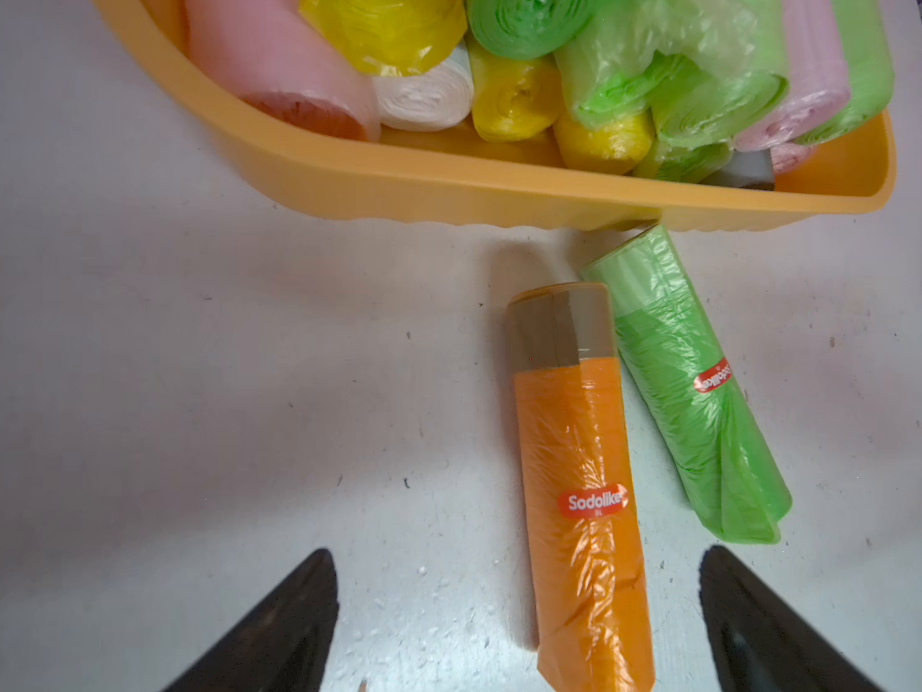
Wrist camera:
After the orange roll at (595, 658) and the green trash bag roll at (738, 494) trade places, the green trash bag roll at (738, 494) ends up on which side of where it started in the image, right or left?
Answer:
Left
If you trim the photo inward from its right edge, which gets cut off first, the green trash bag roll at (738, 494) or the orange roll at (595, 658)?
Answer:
The green trash bag roll
